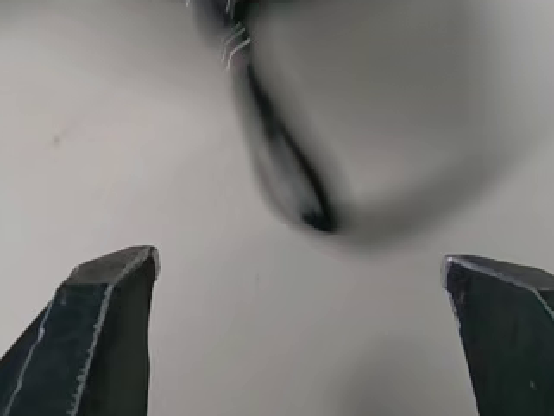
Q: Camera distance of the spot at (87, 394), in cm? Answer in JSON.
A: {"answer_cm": 6.4}
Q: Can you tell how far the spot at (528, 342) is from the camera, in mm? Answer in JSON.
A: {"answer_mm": 79}
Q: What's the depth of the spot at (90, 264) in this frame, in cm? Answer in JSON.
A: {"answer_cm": 8.5}
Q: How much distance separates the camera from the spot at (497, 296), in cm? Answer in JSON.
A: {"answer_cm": 8.8}
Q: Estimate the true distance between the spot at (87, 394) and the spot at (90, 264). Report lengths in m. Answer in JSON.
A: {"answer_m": 0.025}
